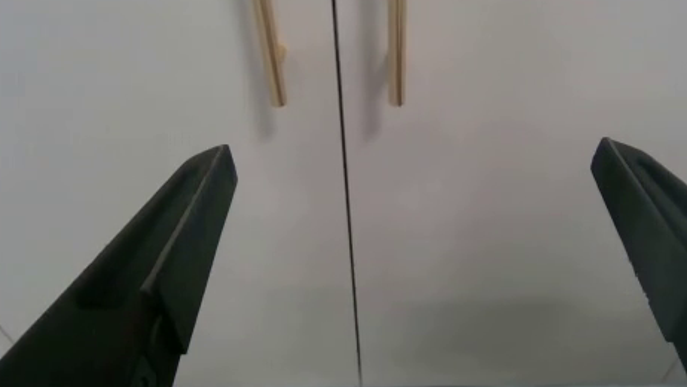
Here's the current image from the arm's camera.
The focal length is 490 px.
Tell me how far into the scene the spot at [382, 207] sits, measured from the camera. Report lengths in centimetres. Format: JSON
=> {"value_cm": 41.5}
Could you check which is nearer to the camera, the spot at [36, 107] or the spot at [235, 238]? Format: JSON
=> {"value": "spot at [36, 107]"}
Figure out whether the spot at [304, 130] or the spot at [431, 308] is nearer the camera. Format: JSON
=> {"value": "spot at [304, 130]"}
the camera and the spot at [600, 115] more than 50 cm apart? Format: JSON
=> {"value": false}
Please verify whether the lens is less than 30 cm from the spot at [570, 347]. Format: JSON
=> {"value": false}
